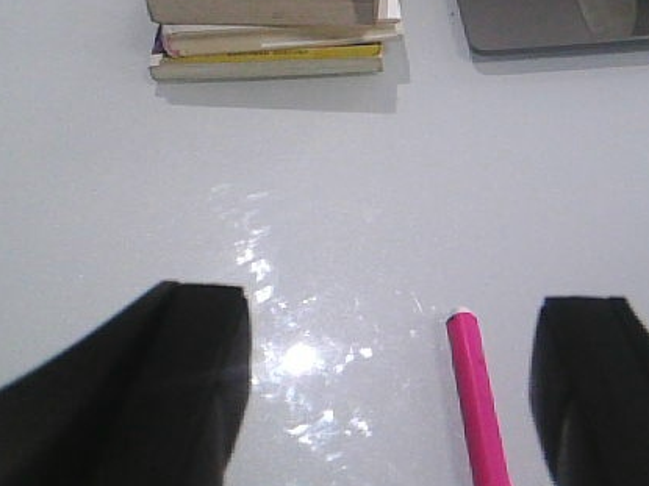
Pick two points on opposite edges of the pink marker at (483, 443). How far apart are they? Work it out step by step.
Real size: about 1.6 cm
Opposite edges: (466, 447), (503, 439)
Size in the image = sqrt((503 - 466)^2 + (447 - 439)^2) = 38 px
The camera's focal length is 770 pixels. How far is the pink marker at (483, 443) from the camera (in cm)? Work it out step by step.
Depth = focal length * real size / size in the image = 770 * 1.6 / 38 = 32.4 cm
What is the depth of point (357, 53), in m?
0.507
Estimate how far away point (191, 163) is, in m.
0.462
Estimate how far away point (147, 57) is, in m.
0.530
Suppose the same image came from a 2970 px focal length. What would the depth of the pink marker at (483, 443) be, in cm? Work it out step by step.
Depth = focal length * real size / size in the image = 2970 * 1.6 / 38 = 125.1 cm
